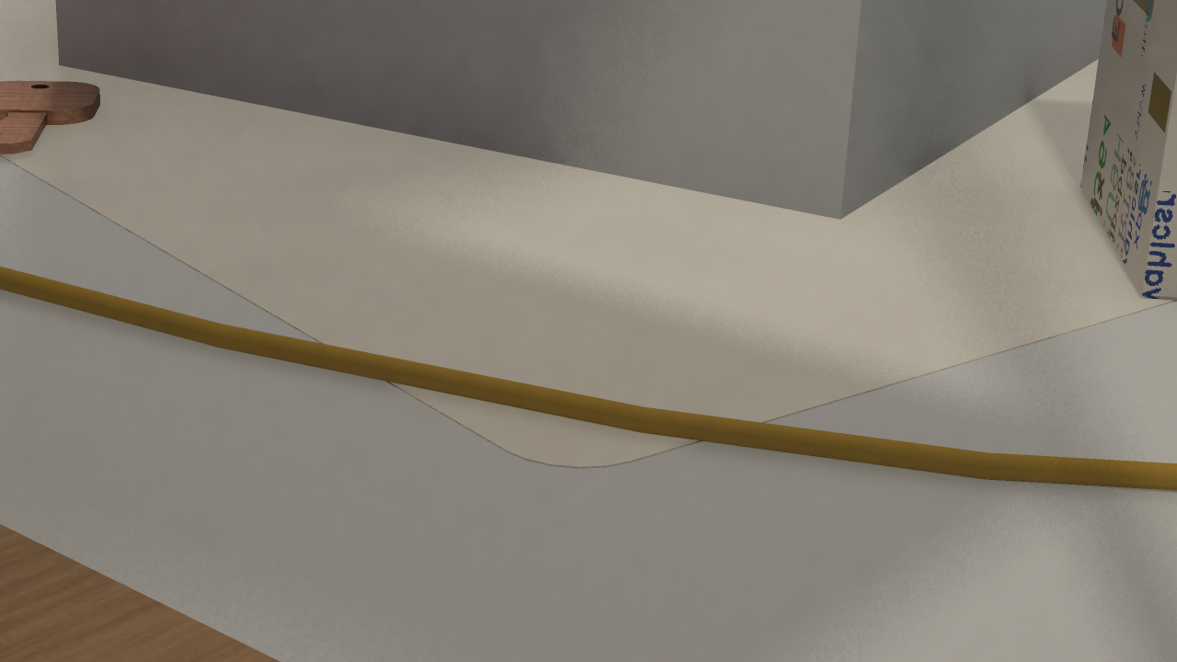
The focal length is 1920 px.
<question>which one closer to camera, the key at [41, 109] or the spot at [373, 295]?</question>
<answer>spot at [373, 295]</answer>
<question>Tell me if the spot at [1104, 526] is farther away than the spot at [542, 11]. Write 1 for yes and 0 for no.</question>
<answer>0</answer>
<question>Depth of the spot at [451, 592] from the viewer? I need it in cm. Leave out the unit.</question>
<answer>22.2</answer>
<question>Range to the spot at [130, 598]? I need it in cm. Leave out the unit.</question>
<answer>18.4</answer>
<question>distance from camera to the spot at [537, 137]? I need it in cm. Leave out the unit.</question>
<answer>39.5</answer>
